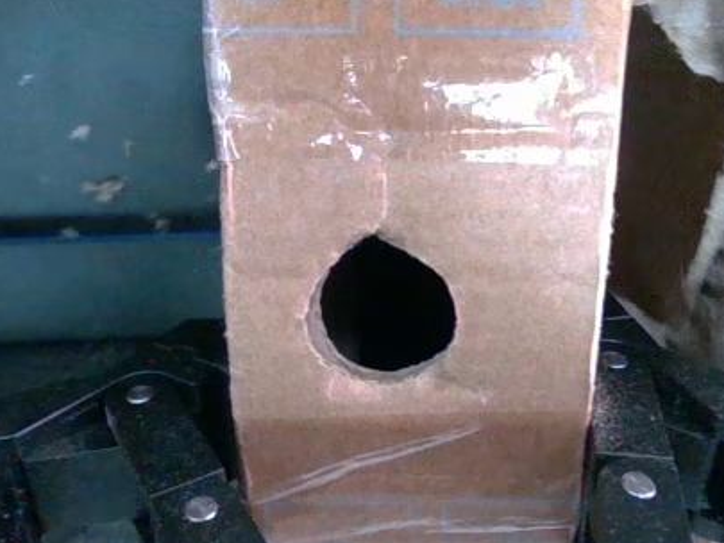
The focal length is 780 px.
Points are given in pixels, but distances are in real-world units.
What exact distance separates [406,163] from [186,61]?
24.3 cm

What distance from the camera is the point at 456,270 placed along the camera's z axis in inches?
3.98

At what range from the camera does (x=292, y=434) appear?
0.360 ft

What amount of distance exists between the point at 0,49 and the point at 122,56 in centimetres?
4.7

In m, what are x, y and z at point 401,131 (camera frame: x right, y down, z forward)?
(0.005, -0.017, 0.095)

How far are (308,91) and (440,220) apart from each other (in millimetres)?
23

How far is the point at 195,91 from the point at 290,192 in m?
0.24

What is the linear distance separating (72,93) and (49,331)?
0.10 meters

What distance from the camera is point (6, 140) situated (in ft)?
1.05

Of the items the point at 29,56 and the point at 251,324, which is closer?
the point at 251,324

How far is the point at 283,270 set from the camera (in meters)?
0.10

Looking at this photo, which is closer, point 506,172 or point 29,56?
point 506,172

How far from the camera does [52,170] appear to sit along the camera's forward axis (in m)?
0.33

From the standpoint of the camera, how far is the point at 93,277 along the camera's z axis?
1.065 ft

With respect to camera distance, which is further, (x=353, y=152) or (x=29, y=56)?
(x=29, y=56)

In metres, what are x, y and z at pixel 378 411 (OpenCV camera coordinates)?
(0.002, 0.019, 0.108)

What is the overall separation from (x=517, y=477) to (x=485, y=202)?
41 mm

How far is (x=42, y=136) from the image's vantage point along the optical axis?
0.32 meters

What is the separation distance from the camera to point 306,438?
11.0 cm

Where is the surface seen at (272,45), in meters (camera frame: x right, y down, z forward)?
(-0.011, -0.027, 0.093)

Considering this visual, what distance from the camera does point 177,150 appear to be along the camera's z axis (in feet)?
1.08
